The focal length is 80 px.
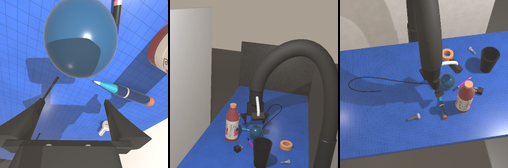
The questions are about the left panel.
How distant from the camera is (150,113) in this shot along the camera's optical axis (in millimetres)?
195

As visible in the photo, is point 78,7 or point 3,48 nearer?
point 78,7

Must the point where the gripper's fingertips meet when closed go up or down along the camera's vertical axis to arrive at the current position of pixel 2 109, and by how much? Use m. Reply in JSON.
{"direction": "down", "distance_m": 0.034}

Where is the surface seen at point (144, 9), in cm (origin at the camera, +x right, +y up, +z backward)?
(6.6, 8.1, -9.2)

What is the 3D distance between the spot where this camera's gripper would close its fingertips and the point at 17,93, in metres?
0.126

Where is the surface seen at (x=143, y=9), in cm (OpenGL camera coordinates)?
(6.5, 8.1, -9.2)

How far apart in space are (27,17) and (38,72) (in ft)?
0.235

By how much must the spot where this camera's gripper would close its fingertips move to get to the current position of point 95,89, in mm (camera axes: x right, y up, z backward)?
(35, 15, -30)

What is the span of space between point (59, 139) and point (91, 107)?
19.6 centimetres

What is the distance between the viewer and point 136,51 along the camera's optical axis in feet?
0.384

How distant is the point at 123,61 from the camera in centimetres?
12.5

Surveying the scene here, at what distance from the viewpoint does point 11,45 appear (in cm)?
11.6

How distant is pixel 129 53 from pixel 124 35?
0.086 feet

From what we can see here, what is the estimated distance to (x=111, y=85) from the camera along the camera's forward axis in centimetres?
13.6

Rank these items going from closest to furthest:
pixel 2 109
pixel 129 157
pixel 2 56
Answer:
pixel 2 56 → pixel 2 109 → pixel 129 157

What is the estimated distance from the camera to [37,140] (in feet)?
0.251

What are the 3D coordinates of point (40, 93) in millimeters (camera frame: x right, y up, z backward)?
(-86, -19, -166)

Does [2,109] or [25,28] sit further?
[2,109]

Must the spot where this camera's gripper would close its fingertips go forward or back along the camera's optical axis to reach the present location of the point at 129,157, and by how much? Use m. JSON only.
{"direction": "forward", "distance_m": 0.366}

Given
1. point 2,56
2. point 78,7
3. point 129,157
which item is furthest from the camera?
point 129,157

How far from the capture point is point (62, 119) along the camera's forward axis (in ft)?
0.713

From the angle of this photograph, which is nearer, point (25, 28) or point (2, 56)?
point (25, 28)

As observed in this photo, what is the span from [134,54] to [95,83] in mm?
73

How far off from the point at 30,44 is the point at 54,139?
29.9 cm

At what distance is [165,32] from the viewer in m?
0.094

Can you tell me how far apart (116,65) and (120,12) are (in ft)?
0.206

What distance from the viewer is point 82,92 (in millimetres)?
162
